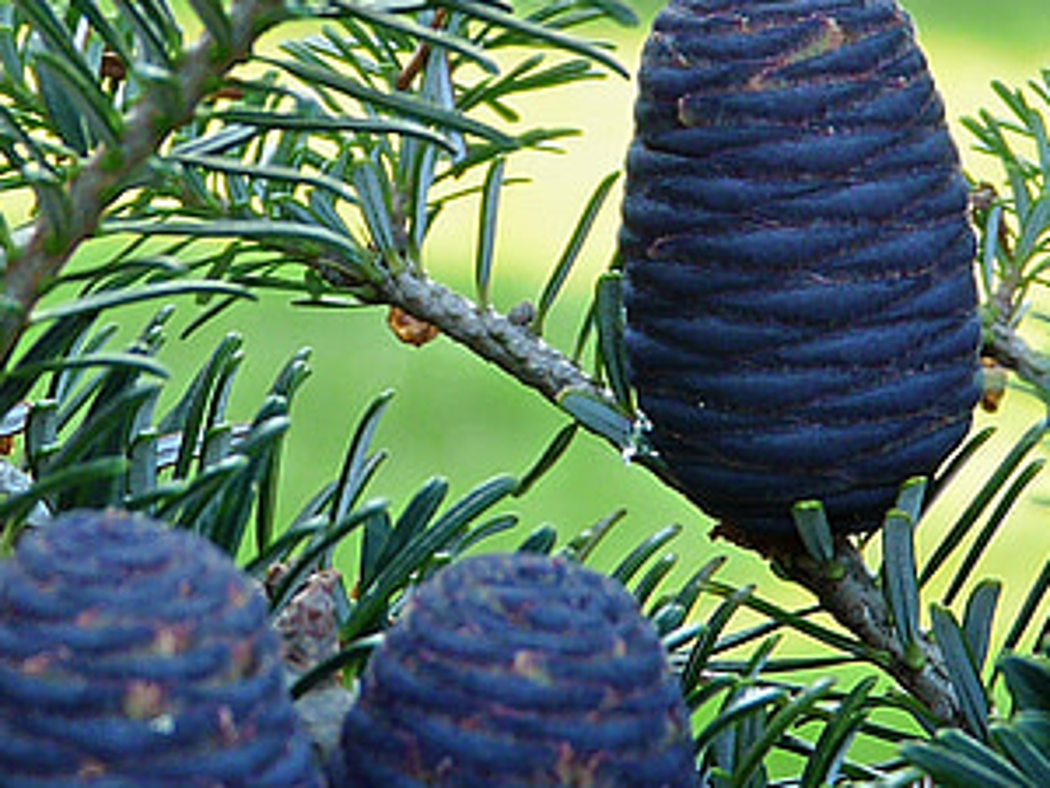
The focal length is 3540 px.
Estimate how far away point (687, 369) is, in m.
0.43
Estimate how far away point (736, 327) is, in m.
0.43
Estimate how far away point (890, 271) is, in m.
0.43
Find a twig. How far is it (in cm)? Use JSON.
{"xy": [561, 383], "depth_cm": 48.0}
